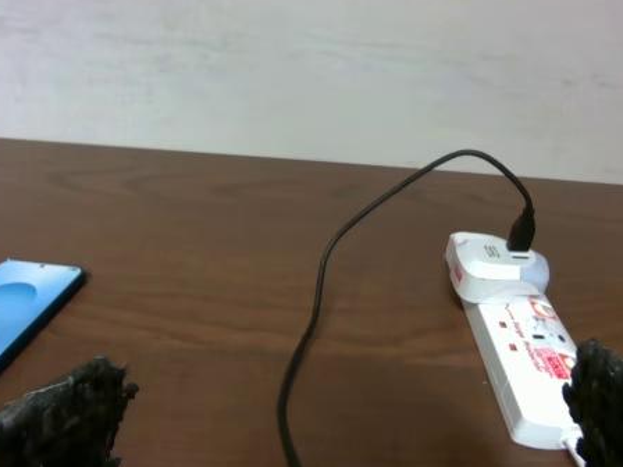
Q1. what depth is the spot at pixel <231, 423> at
A1. 0.269m or so.

Q2. So how far away from us is the spot at pixel <374, 428> in this picture?
A2. I'd estimate 0.267m.

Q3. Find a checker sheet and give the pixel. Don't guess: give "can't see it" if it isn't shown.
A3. can't see it

Q4. Any pale wall in view? Yes or no?
A4. Yes.

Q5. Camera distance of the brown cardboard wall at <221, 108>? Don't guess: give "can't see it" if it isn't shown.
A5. can't see it

